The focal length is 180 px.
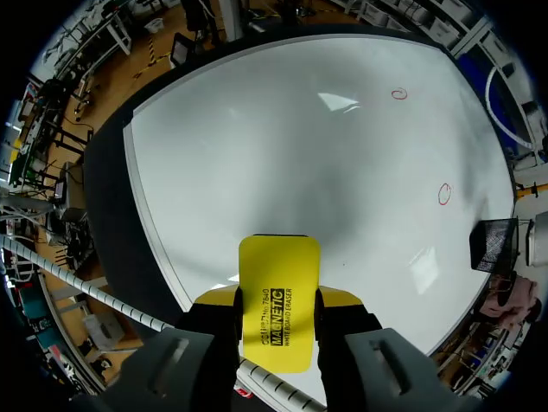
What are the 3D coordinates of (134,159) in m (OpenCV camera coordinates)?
(-0.179, -0.060, 0.178)

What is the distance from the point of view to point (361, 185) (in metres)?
0.173

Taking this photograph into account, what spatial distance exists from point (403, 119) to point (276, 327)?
27.5 cm

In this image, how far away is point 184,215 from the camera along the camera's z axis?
0.171 meters

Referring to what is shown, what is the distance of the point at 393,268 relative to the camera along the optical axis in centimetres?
16.4

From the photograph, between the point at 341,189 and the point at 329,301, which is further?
the point at 341,189

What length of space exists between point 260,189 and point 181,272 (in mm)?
120

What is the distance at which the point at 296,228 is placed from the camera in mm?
169

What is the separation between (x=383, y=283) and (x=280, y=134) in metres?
0.197

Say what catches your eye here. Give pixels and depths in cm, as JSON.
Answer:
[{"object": "eraser", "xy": [279, 267], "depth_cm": 9.7}]

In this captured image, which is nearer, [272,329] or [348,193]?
[272,329]

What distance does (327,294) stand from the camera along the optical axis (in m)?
0.084

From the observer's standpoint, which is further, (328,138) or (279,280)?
(328,138)

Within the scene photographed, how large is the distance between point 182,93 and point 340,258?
0.903 feet

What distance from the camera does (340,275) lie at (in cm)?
16.4

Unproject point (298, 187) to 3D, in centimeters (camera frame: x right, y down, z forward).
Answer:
(2.4, -1.8, 17.3)

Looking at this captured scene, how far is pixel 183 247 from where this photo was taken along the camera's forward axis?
16.8 centimetres

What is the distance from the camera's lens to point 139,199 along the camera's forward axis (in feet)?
0.568
